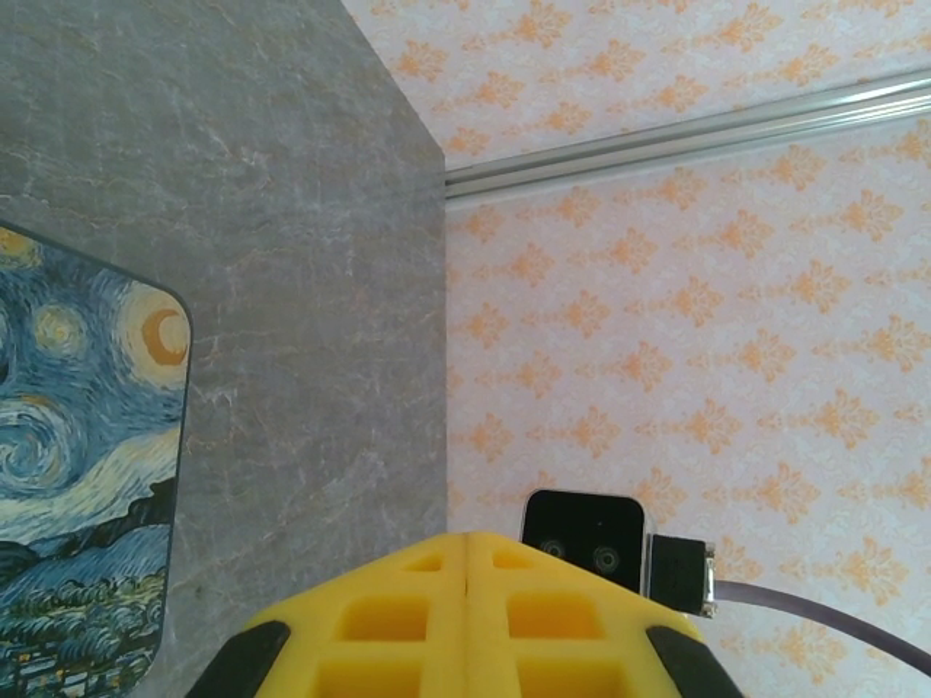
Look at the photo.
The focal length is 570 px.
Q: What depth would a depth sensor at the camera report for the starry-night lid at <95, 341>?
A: Around 6.6 in.
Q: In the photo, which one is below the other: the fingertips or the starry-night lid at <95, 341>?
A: The fingertips appear below the starry-night lid at <95, 341> in the photo.
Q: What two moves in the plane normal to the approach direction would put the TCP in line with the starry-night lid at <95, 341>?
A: Needs 4.3 in left and 0.0 in up to point at the starry-night lid at <95, 341>.
